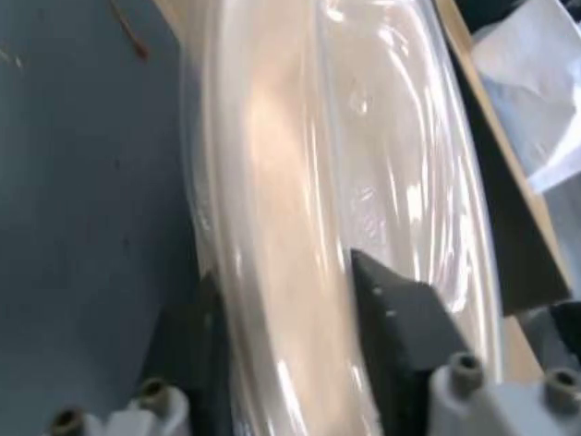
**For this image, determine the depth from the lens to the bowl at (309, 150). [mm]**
151 mm

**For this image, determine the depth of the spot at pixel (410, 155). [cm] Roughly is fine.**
18 cm

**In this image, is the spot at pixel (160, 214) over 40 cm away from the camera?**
no

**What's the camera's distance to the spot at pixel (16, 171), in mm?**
141 mm

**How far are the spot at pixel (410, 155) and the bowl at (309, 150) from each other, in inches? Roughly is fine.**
2 in

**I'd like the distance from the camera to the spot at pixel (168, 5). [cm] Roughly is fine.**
23 cm

